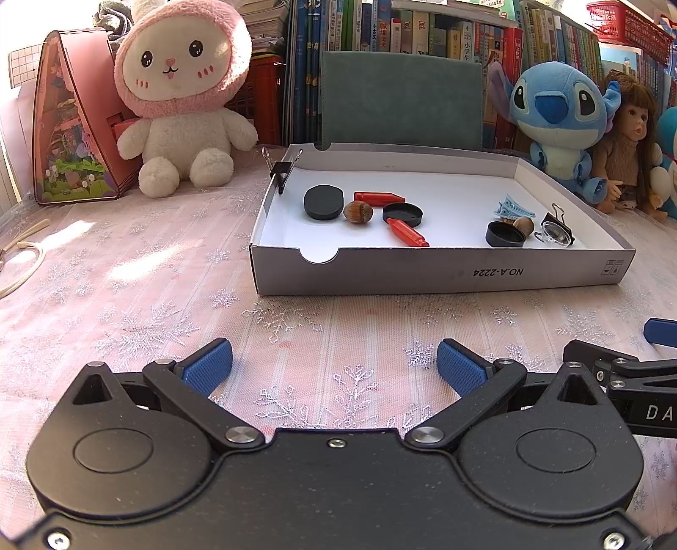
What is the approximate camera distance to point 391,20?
0.358 m

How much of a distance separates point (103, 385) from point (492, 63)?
0.578 metres

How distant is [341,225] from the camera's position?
0.254 m

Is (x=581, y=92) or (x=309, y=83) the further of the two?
(x=309, y=83)

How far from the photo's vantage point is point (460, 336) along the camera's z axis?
16.4 centimetres

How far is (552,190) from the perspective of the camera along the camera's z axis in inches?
11.65

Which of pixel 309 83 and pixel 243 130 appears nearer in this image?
pixel 243 130

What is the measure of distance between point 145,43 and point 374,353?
36.3cm

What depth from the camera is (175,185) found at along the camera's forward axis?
31.6cm

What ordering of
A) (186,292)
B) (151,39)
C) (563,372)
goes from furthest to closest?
(151,39)
(186,292)
(563,372)

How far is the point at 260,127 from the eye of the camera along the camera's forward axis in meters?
0.416

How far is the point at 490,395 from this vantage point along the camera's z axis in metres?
0.073

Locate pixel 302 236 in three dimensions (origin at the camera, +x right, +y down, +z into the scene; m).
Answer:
(-0.026, -0.023, 0.239)

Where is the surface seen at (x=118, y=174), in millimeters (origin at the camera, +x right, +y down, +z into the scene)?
(-276, -116, 319)

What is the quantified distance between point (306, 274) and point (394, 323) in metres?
0.056

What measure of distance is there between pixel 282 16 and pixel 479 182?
0.345 m

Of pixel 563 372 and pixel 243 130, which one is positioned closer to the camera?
pixel 563 372

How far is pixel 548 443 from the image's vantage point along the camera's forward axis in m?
0.048

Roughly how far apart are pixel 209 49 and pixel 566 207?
16.38 inches

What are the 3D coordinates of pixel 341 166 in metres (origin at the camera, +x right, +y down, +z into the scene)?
(0.006, -0.119, 0.365)

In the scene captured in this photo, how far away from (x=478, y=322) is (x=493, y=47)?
46.2cm

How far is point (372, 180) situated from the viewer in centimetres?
34.3

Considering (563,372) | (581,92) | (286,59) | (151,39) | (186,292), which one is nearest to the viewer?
(563,372)
